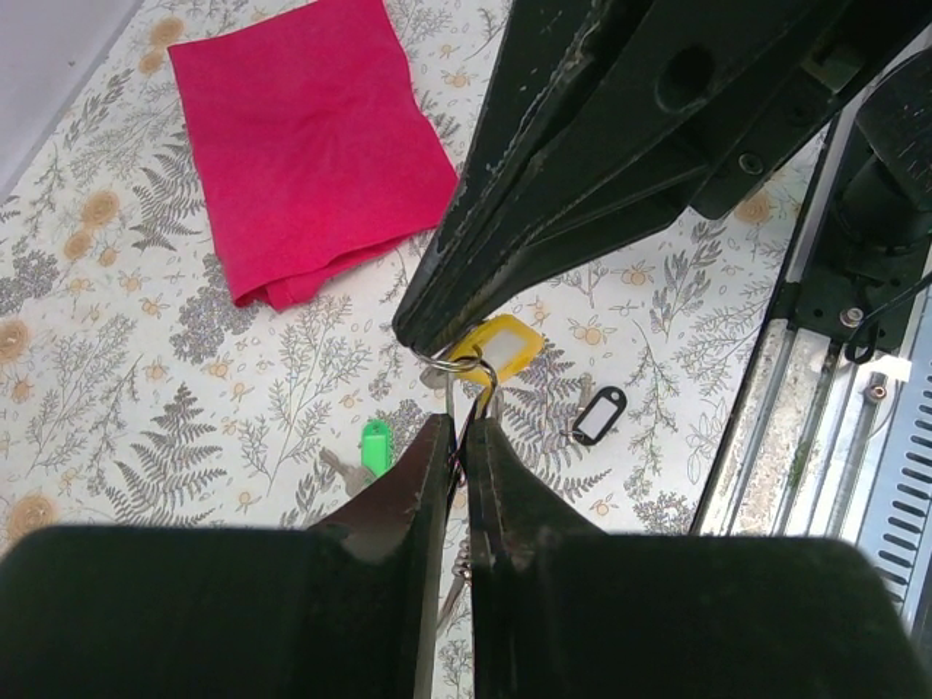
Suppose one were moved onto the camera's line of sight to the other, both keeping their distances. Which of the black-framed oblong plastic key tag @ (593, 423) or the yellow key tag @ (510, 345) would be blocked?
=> the black-framed oblong plastic key tag
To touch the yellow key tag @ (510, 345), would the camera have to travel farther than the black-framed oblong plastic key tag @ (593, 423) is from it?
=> no
